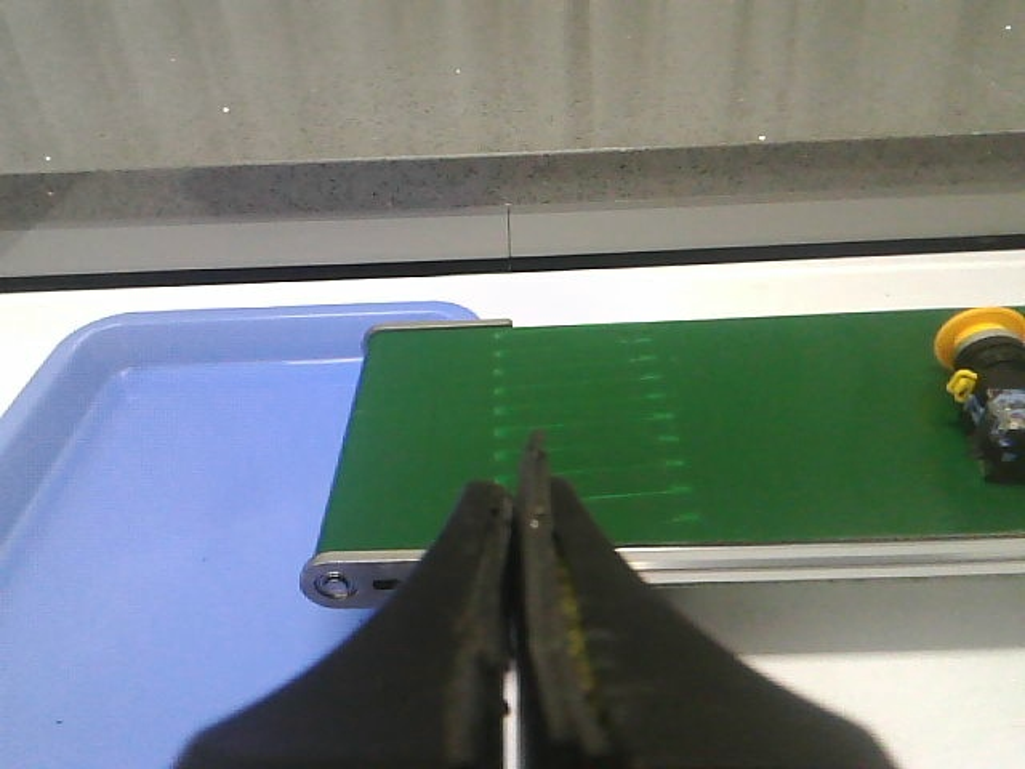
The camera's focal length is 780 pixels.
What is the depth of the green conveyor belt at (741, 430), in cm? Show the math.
Actual span ≈ 26.9 cm
Edge pixels: (346, 443), (956, 423)
Span in pixels = sqrt((956 - 346)^2 + (443 - 423)^2) = 610 px
Distance = focal length * actual span / span in pixels = 780 * 26.9 / 610 = 34.4 cm
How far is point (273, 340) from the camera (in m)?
0.507
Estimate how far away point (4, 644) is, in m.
0.353
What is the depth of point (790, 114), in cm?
57.2
